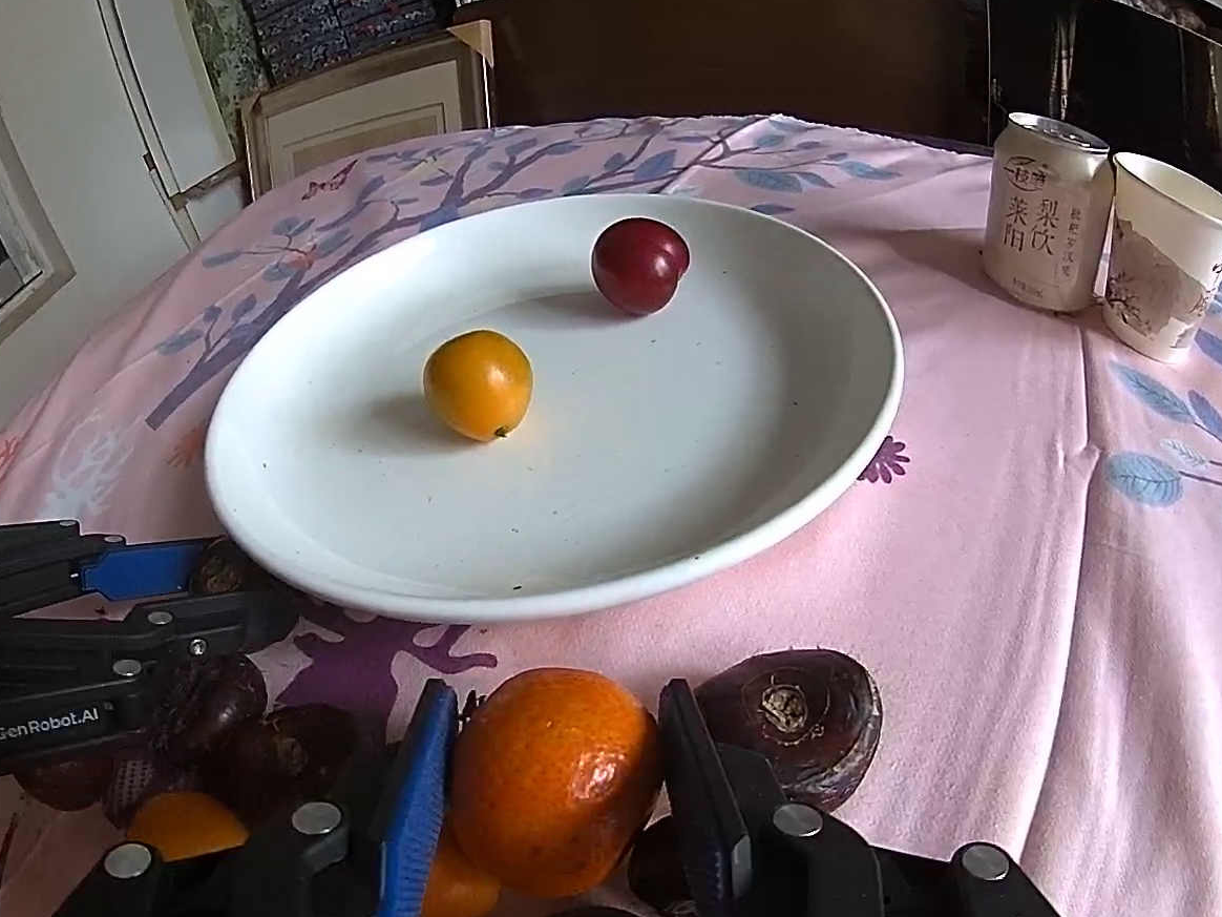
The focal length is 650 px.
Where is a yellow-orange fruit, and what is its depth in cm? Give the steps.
Pixel: (478, 382)
Edges: (441, 345), (520, 423)
Size in pixels = sqrt((520 - 441)^2 + (423 - 345)^2) = 111 px
Actual size ≈ 3.8 cm
Depth = focal length * actual size / size in pixels = 650 * 3.8 / 111 = 22.3 cm
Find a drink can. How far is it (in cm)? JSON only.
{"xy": [1043, 213], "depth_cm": 20.4}
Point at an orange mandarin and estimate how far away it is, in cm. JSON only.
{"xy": [556, 780], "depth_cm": 10.1}
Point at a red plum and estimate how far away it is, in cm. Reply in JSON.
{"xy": [638, 266], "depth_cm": 24.0}
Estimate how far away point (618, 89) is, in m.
0.937
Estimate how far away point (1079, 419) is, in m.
0.188
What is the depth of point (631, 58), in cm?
88.8
